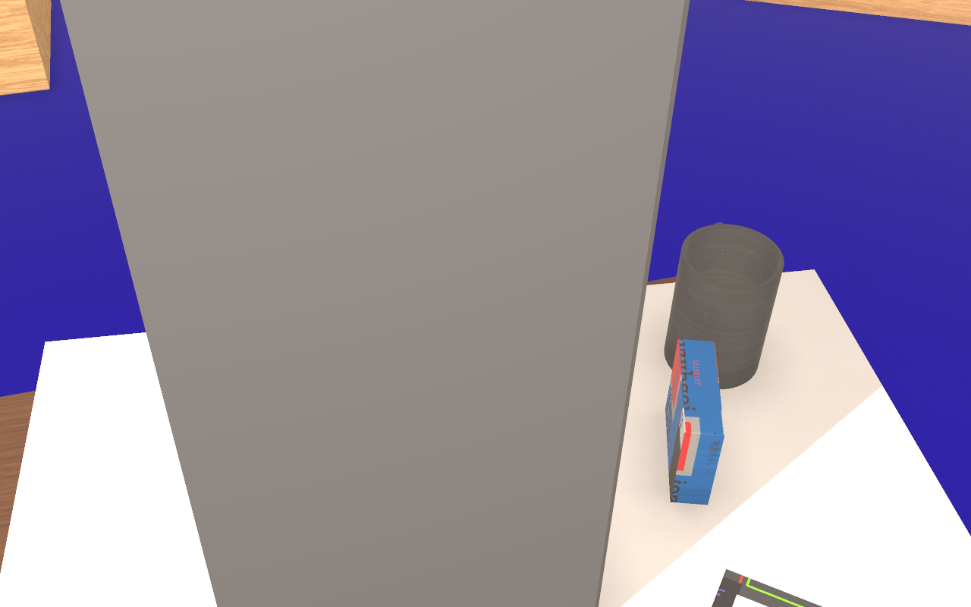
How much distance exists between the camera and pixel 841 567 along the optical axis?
2.391 feet

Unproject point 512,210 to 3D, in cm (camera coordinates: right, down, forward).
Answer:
(1.1, -3.8, 45.9)

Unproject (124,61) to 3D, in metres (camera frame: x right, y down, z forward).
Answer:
(-0.126, -0.085, 0.388)

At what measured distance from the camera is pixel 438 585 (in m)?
0.63

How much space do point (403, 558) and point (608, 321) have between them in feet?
0.63

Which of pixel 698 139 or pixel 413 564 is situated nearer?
pixel 413 564

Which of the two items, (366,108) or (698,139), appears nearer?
(366,108)

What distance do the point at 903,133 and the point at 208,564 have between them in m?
2.49

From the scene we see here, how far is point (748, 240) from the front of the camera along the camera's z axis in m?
0.83

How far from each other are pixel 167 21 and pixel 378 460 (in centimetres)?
25.0

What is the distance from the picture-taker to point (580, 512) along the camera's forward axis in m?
0.60

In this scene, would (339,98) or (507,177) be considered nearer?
(339,98)

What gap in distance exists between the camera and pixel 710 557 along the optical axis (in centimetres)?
73.3

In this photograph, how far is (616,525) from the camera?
0.75 m

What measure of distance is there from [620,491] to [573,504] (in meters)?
0.18

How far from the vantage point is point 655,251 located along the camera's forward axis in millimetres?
2361

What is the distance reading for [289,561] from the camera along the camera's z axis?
594 millimetres
